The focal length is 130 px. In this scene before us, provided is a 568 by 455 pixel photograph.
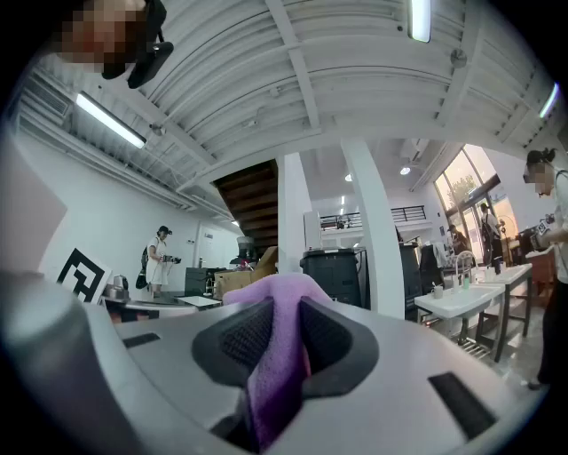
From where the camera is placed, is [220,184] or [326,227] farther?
[326,227]

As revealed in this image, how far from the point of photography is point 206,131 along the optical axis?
1420 millimetres

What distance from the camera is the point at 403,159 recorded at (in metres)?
3.796

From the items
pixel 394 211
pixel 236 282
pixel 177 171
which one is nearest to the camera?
pixel 236 282

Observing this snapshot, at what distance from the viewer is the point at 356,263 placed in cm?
125.2

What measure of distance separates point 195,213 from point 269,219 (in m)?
2.090

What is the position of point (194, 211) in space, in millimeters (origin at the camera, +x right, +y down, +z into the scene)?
(-2390, -497, 3087)

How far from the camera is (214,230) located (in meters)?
3.602

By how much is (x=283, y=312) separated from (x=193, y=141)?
2.343m

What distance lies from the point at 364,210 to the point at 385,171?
5409 mm

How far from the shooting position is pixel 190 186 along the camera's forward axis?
2.120m

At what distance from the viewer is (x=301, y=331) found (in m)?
0.100

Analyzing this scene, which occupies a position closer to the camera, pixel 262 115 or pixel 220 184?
pixel 262 115

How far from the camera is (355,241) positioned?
17.581 feet

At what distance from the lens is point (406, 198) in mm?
5098

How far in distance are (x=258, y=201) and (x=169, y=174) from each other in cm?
189.3

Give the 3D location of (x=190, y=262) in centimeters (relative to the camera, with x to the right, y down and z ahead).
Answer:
(-239.8, 78.9, 288.7)
